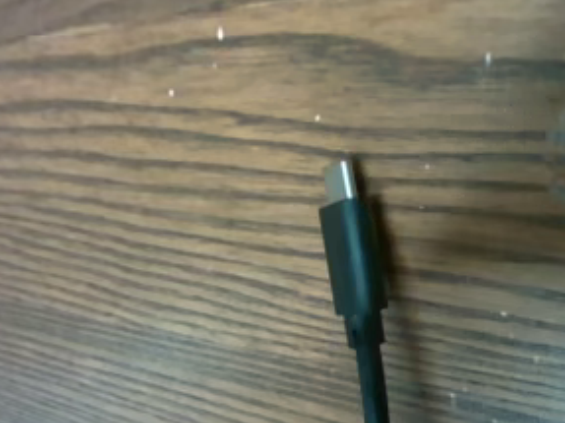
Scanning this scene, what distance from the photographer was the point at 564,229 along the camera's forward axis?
94mm

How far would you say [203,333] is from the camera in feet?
0.519

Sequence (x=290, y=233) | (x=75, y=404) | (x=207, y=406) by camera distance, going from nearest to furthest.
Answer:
(x=290, y=233) < (x=207, y=406) < (x=75, y=404)

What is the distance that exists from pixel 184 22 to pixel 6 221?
0.318 ft

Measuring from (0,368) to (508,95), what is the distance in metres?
0.201

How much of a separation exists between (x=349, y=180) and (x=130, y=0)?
63 millimetres

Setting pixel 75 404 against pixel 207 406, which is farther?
pixel 75 404

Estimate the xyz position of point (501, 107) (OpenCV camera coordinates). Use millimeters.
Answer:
(34, -16, 96)

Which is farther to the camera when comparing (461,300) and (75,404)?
(75,404)

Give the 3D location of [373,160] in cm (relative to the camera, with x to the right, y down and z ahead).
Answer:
(1.6, -0.9, 11.4)

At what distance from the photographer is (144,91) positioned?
0.148 m

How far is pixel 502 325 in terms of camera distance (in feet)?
0.345

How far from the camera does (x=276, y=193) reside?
131 millimetres

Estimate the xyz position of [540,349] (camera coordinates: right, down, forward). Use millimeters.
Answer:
(43, 23, 101)

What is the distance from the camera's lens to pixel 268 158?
0.130 metres

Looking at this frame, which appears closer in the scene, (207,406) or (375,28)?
(375,28)

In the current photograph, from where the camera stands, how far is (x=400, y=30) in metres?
0.104

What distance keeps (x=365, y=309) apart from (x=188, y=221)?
5.5cm

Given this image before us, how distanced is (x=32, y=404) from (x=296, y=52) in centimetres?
16.5

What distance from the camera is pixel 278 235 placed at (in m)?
0.134

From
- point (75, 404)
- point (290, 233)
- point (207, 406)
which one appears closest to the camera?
point (290, 233)

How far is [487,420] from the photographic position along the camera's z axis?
112mm
